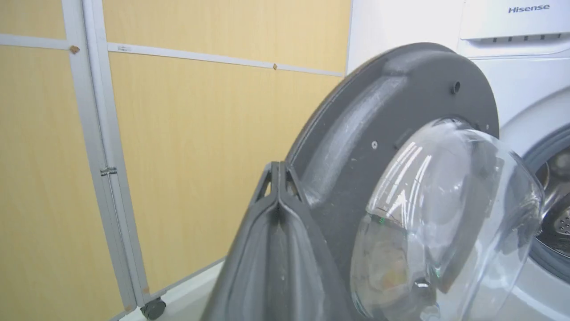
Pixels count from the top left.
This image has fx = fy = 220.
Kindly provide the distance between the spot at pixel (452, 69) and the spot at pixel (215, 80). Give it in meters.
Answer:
0.587 m
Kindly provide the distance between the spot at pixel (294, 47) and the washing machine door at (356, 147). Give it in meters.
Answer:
0.789 m
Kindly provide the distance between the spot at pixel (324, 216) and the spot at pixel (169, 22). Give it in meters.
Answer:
0.607 m
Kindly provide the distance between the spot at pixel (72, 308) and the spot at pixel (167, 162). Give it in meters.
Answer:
0.430 m
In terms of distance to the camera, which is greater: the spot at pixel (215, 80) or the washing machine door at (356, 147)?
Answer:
the spot at pixel (215, 80)
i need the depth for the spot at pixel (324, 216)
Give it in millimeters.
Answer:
190 mm
